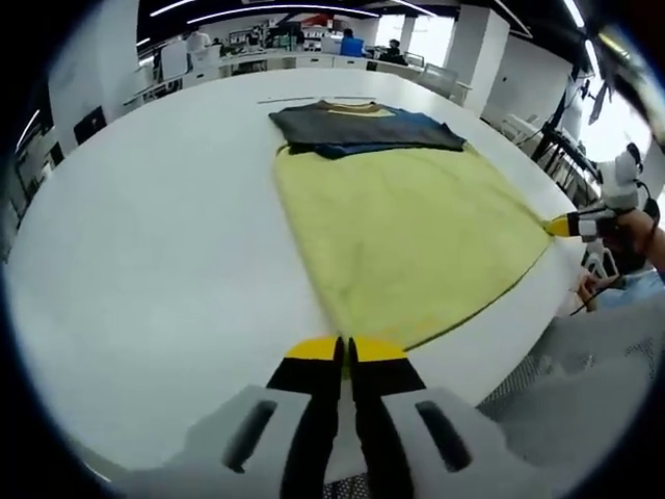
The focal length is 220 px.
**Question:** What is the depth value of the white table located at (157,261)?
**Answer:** 0.140 m

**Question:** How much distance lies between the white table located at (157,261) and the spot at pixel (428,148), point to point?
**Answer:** 0.379 m

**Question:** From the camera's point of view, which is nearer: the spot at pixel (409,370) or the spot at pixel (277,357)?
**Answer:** The spot at pixel (409,370)

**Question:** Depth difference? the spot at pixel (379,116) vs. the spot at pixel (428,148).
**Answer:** 0.056 m

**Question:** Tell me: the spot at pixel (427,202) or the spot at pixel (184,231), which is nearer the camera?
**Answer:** The spot at pixel (184,231)

